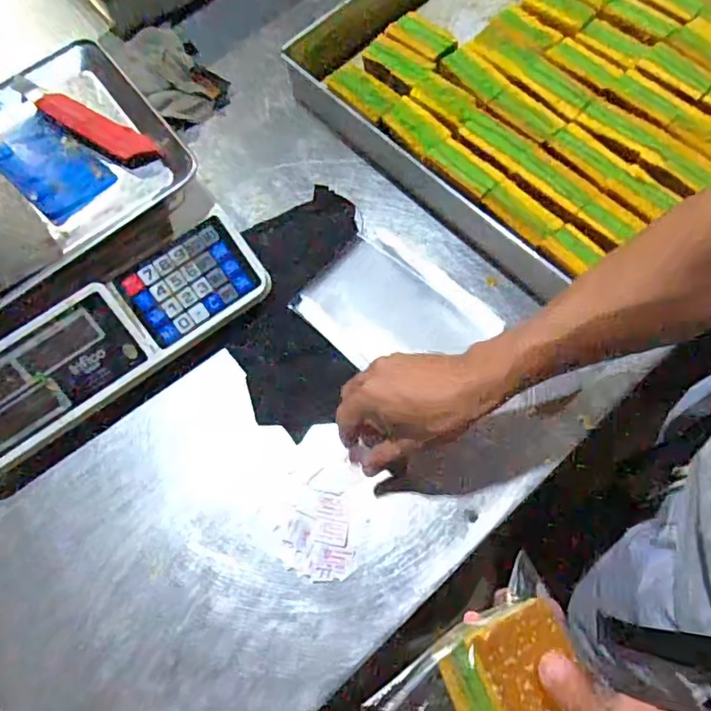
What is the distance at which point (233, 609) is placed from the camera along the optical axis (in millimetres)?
490

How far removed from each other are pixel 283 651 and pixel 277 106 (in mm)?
585

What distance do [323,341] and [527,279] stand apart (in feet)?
0.686

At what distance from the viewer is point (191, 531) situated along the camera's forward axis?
20.47 inches

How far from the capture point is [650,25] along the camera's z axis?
60.5 centimetres

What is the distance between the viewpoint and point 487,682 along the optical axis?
0.328 metres

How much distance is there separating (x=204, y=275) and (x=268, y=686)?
0.361 meters

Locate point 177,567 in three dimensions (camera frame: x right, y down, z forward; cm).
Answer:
(-15.5, 18.3, 50.7)

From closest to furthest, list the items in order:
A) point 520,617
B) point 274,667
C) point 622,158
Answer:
point 520,617, point 274,667, point 622,158

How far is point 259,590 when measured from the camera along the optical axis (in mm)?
496

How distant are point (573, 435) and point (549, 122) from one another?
0.991 feet

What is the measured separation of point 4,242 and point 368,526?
16.29 inches

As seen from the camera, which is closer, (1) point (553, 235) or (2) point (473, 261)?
(1) point (553, 235)

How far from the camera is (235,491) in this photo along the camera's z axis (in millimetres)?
533

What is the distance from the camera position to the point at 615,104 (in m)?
0.572

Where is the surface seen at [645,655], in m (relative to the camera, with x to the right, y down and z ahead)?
(0.261, 0.269, 0.526)

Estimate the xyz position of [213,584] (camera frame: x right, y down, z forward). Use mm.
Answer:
(-121, 195, 499)

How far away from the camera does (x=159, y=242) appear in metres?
0.550

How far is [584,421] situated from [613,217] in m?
0.183

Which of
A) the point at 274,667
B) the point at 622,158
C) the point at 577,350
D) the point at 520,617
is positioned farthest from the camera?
the point at 622,158

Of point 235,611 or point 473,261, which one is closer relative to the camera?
point 235,611

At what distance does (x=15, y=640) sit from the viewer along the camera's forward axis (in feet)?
1.565

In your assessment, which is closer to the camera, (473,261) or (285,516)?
(285,516)
